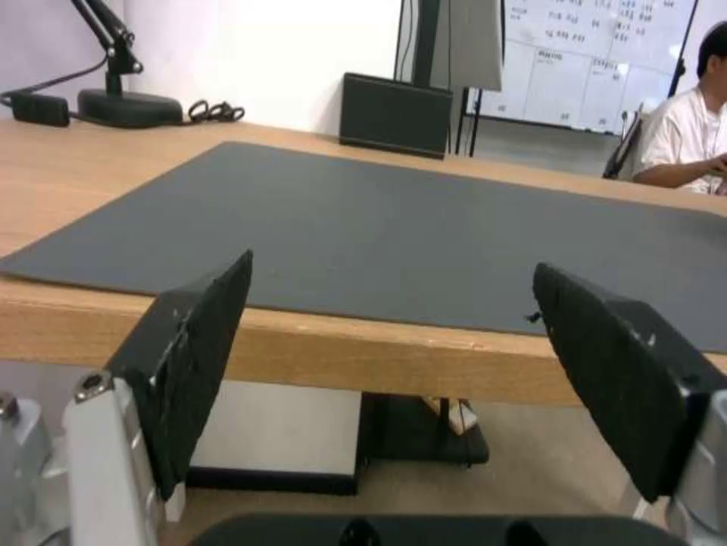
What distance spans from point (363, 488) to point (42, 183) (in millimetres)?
1004

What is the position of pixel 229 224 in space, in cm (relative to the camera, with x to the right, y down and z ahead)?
(-9.9, -2.8, 27.2)

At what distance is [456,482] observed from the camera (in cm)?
115.1

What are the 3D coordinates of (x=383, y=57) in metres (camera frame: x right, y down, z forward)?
(0.045, -0.346, 0.778)

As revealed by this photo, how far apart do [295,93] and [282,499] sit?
0.826 meters

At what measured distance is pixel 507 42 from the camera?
8.680 feet

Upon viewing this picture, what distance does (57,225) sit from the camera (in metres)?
0.228

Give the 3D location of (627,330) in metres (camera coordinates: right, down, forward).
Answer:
(0.062, 0.010, 0.085)

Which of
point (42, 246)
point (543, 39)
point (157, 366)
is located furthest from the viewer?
point (543, 39)

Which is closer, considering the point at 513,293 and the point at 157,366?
the point at 157,366

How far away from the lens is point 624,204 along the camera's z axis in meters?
0.562

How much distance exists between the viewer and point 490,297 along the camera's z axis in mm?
233

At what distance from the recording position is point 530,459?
1269 millimetres

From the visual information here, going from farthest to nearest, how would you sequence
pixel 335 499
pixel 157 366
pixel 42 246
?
pixel 335 499 → pixel 42 246 → pixel 157 366

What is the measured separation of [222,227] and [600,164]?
3.552 metres

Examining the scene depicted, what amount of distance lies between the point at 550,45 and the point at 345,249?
9.964ft

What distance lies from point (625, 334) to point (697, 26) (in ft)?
12.581

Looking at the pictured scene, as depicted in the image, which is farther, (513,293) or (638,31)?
(638,31)

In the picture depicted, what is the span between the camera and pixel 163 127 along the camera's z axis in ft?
1.884

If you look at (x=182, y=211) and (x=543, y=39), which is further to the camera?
(x=543, y=39)

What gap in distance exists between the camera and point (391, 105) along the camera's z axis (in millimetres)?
677

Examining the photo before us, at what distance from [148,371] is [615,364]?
10.7 centimetres

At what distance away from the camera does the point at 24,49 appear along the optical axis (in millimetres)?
688
